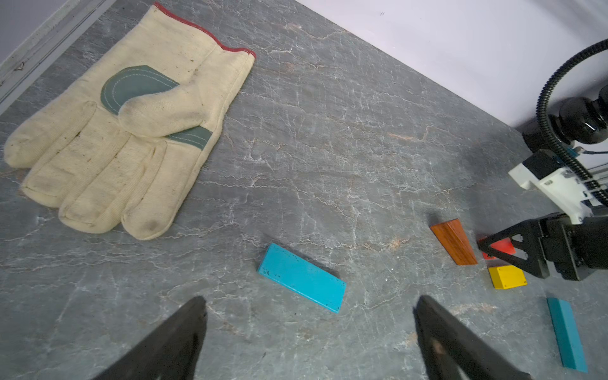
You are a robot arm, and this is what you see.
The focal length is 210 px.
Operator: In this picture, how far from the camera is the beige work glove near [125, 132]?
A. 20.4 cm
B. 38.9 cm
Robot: A. 20.4 cm
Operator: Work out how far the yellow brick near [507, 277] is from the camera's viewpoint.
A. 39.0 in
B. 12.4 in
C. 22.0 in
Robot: B. 12.4 in
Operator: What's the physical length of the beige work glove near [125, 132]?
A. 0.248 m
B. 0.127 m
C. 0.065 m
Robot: A. 0.248 m
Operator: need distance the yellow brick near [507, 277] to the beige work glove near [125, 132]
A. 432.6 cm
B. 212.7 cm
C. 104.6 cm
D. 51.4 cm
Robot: D. 51.4 cm
